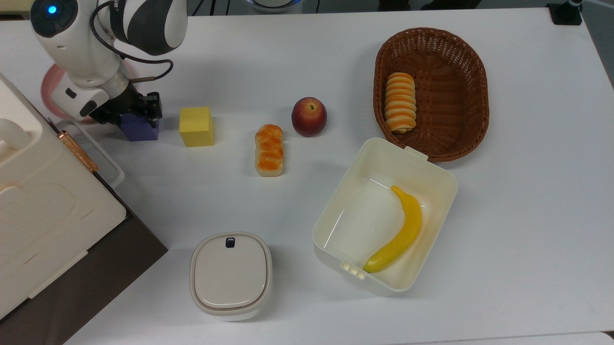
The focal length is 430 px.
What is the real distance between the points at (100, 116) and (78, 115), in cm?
16.6
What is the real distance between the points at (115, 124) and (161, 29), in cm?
32.7
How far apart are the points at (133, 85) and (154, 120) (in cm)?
12.0
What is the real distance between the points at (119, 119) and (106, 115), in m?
0.03
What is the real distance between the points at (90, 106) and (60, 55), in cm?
11.4
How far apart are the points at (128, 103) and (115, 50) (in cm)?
10.9
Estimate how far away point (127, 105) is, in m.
0.78
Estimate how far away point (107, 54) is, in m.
0.66
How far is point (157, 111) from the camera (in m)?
0.85
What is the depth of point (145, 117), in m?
0.87
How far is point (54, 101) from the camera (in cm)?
70.7
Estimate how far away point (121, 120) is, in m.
0.90
